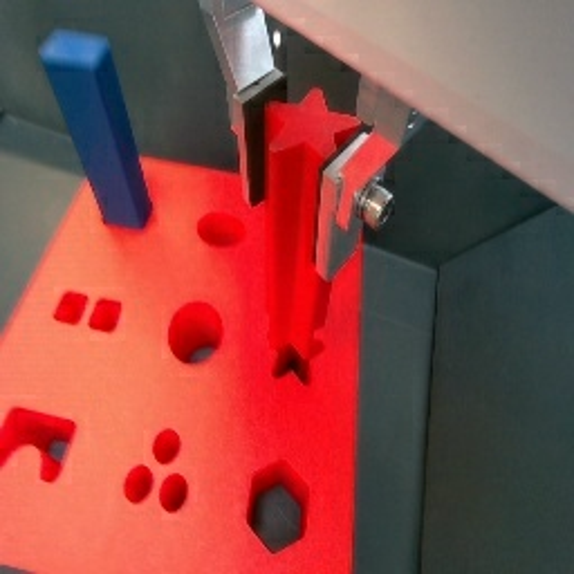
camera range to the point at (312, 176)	0.12 m.
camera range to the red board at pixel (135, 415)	0.21 m.
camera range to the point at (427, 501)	0.24 m.
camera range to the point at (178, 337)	0.25 m.
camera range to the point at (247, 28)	0.12 m.
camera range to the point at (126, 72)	0.32 m.
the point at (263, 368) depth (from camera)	0.22 m.
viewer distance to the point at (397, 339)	0.30 m.
